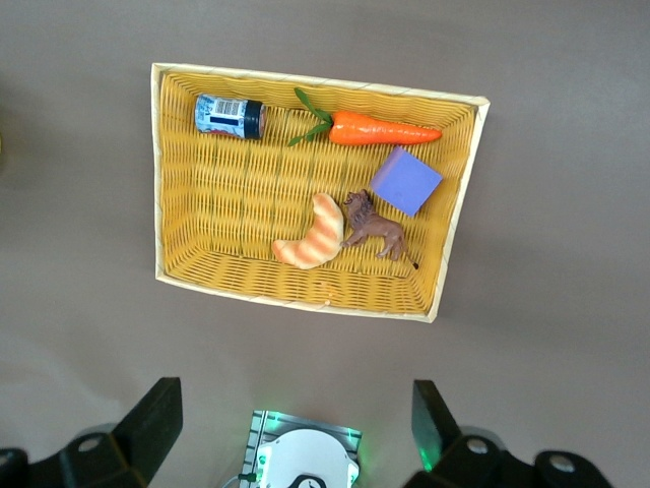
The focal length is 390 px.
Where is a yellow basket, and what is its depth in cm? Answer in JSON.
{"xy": [234, 195], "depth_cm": 55.1}
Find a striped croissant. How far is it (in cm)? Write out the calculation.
Position in the image: (319, 246)
Opposite edges: (292, 263), (339, 209)
Span in the image = sqrt((339 - 292)^2 + (263 - 209)^2) = 72 px
Physical span: about 9.9 cm
Depth = focal length * physical span / span in the image = 390 * 9.9 / 72 = 53.6 cm
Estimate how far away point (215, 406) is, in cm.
68.3
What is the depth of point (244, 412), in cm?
68.5
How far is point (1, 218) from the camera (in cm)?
58.8
